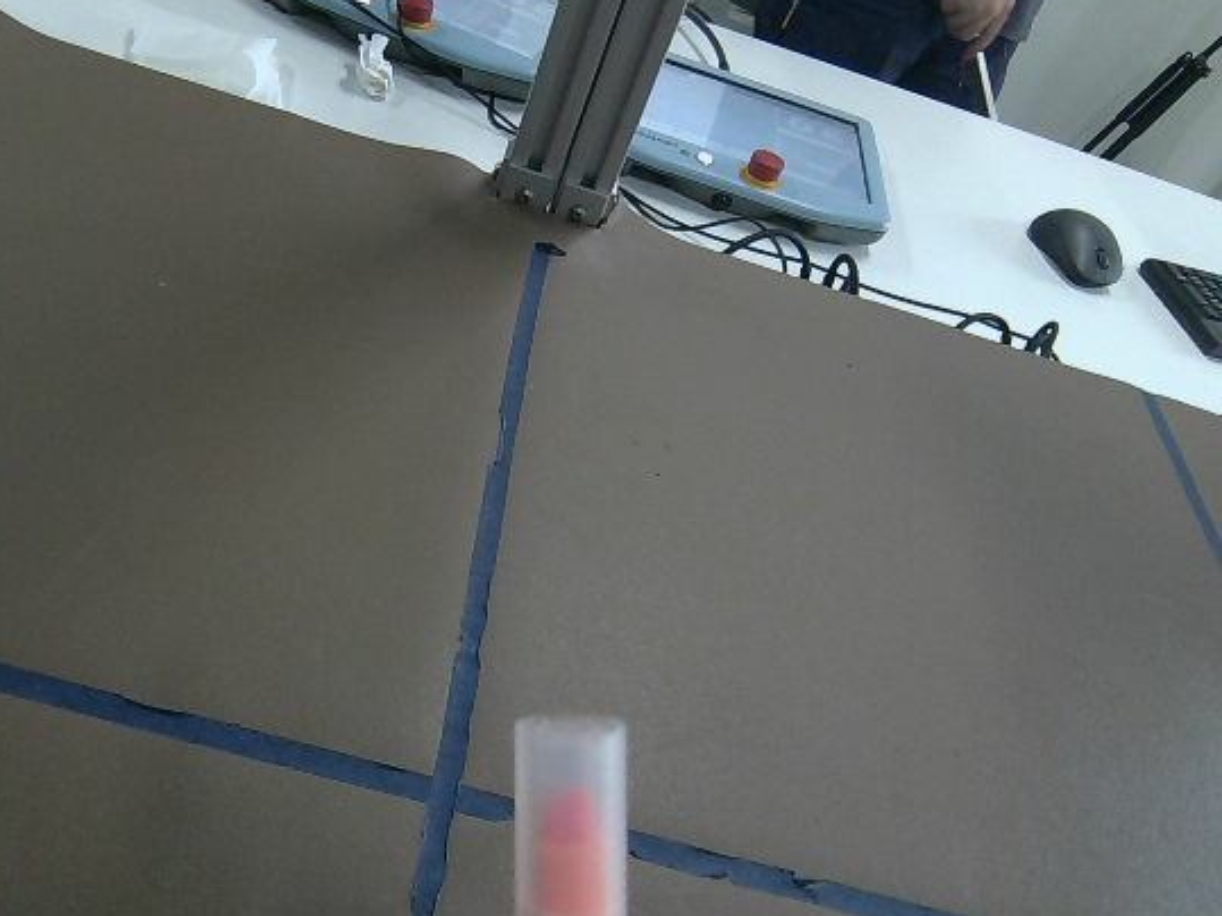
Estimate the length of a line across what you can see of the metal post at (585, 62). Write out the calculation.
True size ≈ 5.9 cm
Endpoints: (545, 47), (651, 87)
Size in the image = √((651 − 545)² + (87 − 47)²) = 113 px
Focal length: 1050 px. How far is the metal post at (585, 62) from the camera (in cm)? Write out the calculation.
Depth = focal length × true size ÷ size in the image = 1050 × 5.9 ÷ 113 = 54.8 cm
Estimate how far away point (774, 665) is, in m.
0.431
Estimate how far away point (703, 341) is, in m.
0.577
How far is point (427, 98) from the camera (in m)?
0.898
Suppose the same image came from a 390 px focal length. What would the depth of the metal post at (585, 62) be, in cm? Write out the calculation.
Depth = focal length × true size ÷ size in the image = 390 × 5.9 ÷ 113 = 20.4 cm
